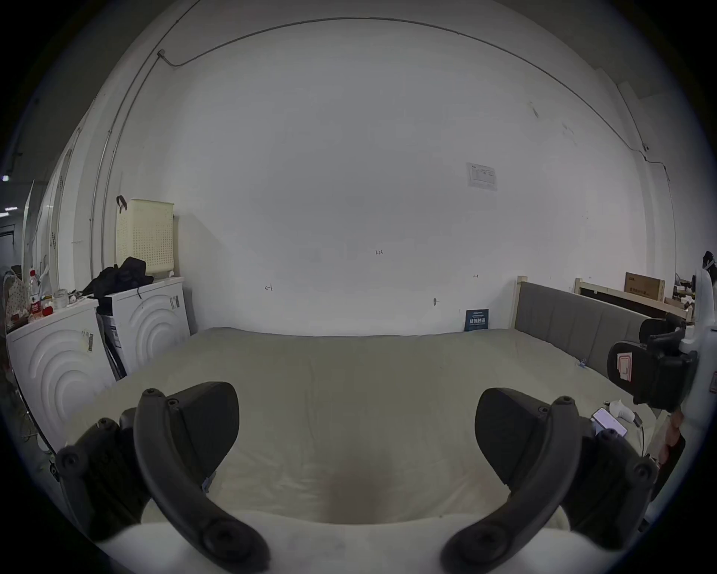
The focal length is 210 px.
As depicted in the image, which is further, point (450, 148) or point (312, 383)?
point (450, 148)

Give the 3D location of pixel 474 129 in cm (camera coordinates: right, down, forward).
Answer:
(76.6, -105.2, 101.4)

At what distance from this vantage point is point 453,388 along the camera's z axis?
637 mm

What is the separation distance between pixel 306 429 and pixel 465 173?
146.4cm

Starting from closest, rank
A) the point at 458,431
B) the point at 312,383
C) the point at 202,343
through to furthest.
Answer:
the point at 458,431, the point at 312,383, the point at 202,343

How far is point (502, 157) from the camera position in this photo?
1044 millimetres

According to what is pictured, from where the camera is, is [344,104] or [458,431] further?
[344,104]

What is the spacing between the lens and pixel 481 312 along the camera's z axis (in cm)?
120.5

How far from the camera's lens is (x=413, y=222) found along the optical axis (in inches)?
44.10

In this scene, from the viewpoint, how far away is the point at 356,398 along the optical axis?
2.021 ft

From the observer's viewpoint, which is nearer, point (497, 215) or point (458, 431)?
point (458, 431)

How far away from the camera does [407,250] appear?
3.752ft

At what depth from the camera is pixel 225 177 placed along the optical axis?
1.048m

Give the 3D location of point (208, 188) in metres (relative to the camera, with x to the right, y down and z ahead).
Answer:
(-0.975, -0.650, 1.055)

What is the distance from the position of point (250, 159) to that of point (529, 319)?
1928 millimetres

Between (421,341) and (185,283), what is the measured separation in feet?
5.126

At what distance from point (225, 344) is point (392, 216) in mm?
1124

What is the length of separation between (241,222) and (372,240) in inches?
30.77

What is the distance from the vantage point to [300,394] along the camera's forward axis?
0.624 m

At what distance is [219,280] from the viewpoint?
45.48 inches

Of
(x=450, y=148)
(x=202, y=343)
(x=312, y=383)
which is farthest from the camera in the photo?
(x=450, y=148)

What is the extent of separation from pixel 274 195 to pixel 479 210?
1.221 m

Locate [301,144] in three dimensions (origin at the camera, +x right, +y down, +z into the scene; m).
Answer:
(-0.332, -0.835, 1.027)
